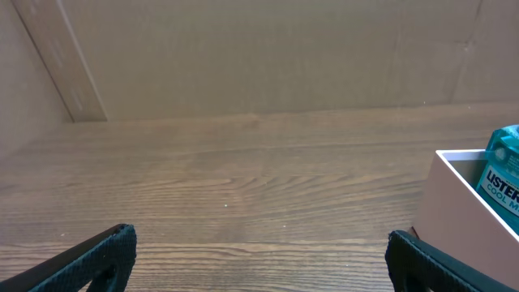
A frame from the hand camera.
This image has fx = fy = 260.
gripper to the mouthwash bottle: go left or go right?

right

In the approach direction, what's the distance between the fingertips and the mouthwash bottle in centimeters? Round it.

roughly 12 centimetres

